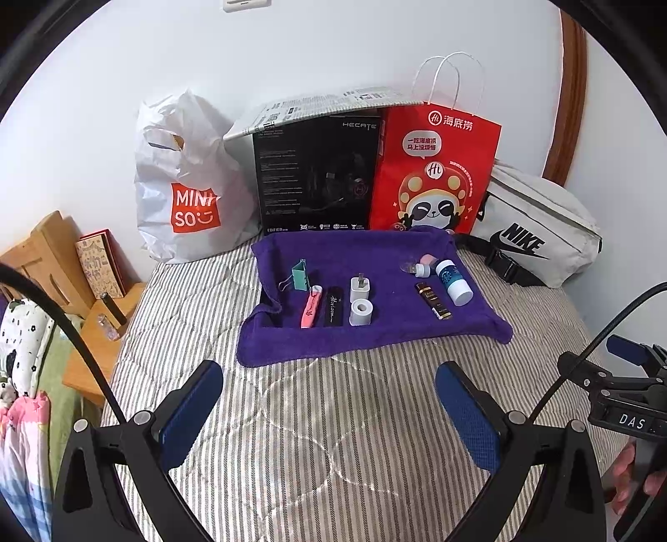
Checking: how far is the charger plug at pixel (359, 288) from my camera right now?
Around 14.1 inches.
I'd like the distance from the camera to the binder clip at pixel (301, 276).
Around 14.6 inches.
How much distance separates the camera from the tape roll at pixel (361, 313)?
Around 12.9 inches.
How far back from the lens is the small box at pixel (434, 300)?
Around 14.6 inches.
